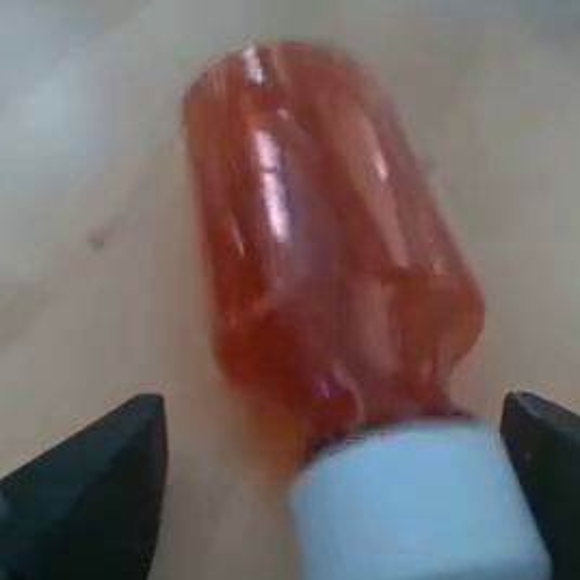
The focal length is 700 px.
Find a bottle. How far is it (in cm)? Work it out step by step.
Pixel: (347, 299)
Edges: (230, 380), (481, 296)
Size in pixels = sqrt((481 - 230)**2 + (380 - 296)**2) = 265 px
Physical size ~ 4.0 cm
Distance from the camera = focal length * physical size / size in pixels = 700 * 4.0 / 265 = 10.6 cm
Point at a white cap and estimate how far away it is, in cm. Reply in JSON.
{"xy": [423, 550], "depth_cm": 7.5}
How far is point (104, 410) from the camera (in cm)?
11.5
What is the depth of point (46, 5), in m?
0.201
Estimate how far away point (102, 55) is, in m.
0.185
